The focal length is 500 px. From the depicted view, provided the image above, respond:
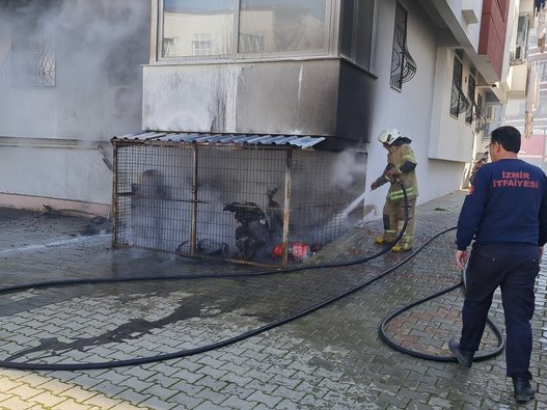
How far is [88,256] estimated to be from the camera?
7225 mm

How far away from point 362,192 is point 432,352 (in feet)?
16.5

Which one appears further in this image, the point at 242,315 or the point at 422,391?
the point at 242,315

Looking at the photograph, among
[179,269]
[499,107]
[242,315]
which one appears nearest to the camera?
[242,315]

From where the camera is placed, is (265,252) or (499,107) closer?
(265,252)

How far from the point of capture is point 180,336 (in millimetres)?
4249

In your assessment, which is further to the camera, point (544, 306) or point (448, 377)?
point (544, 306)

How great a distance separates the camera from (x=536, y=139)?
42.9 metres

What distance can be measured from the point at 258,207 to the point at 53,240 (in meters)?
3.83

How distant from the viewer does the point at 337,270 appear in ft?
21.5

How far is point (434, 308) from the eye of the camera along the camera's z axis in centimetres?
514

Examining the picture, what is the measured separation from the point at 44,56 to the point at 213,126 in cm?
577

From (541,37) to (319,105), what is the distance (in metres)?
21.2

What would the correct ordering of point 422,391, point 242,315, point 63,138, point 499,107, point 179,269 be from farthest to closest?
1. point 499,107
2. point 63,138
3. point 179,269
4. point 242,315
5. point 422,391

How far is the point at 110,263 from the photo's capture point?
6884 millimetres

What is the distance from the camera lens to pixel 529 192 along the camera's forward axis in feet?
11.0

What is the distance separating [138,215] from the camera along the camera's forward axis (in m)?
8.02

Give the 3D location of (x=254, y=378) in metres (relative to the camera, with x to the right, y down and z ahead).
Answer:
(-0.13, 1.22, 3.52)

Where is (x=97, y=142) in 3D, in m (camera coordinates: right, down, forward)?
(-3.61, -1.27, 10.29)

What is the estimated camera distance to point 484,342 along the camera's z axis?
433cm

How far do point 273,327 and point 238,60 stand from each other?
4.20 meters

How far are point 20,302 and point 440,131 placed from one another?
1045 cm

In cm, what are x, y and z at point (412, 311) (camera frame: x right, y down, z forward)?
(140, 108, 503)
